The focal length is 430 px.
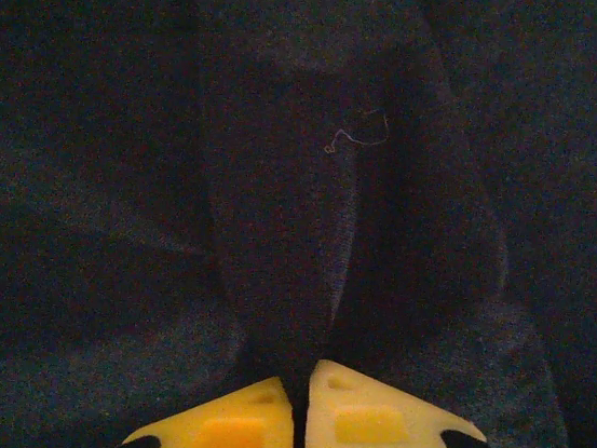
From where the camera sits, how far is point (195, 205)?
0.096 m

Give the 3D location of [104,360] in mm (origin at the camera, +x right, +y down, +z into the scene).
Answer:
(-46, 32, 98)

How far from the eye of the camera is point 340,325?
0.101 meters

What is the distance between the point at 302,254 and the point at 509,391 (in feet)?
0.215

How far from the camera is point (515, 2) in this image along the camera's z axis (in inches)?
3.82

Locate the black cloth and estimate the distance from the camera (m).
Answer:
[311,184], 0.096 m

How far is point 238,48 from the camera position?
0.093 m

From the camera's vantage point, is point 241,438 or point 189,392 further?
point 189,392

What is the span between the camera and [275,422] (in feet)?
0.220

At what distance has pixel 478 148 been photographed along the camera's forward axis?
0.341 ft

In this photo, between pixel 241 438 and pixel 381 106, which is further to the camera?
pixel 381 106

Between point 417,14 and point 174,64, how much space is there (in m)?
0.056

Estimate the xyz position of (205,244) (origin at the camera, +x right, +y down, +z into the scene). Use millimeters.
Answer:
(-21, 5, 97)

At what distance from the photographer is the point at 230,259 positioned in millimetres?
97

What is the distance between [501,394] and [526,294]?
1.05 inches

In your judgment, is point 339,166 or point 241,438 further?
point 339,166

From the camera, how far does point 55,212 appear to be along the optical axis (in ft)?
0.314

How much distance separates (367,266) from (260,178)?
3.3cm
